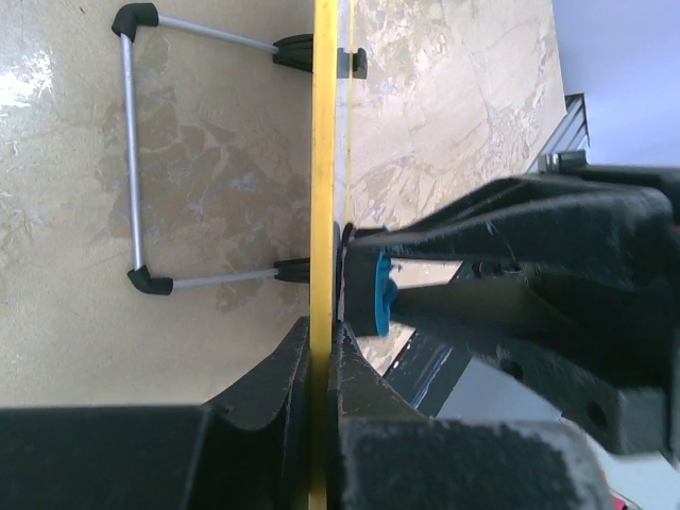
Question: Distance, the point at x=547, y=132 to the point at x=625, y=234? [mm]
Answer: approx. 591 mm

Question: For this photo, is the point at x=139, y=112 or the point at x=625, y=234 closer to the camera?
Answer: the point at x=625, y=234

Question: Farther one, the point at x=547, y=132 or the point at x=198, y=429?
Answer: the point at x=547, y=132

Question: Is it the case that the point at x=568, y=119 lies farther from the camera than the point at x=181, y=101? Reply YES or NO.
Answer: YES

Question: The point at x=568, y=119 is how far from the point at x=139, y=112? [mm]
Answer: approx. 646 mm

Question: In the actual world, the point at x=198, y=429 is how far from the point at x=181, y=101? [mm]
Answer: approx. 250 mm

Question: Tell me how far into the scene the point at x=640, y=108 sits, measured from the camera. [mm]
Answer: approx. 627 mm

